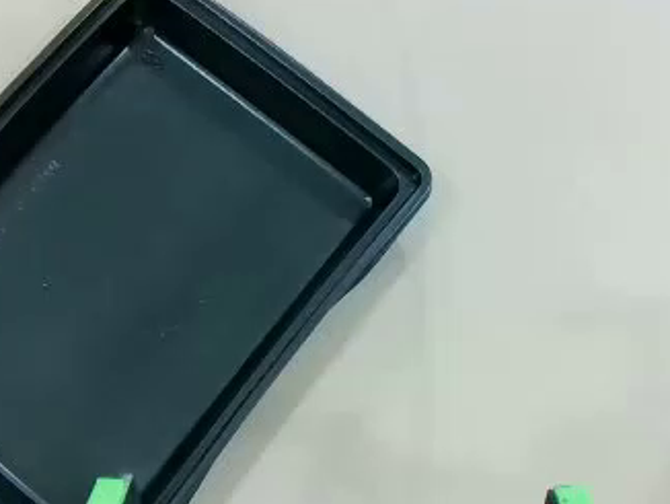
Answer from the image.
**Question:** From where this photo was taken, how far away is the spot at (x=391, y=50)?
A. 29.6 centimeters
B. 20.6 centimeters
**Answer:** A.

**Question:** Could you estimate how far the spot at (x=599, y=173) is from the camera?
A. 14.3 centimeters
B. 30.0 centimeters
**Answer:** B.

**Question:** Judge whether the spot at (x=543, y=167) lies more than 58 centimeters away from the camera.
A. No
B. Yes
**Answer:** A.

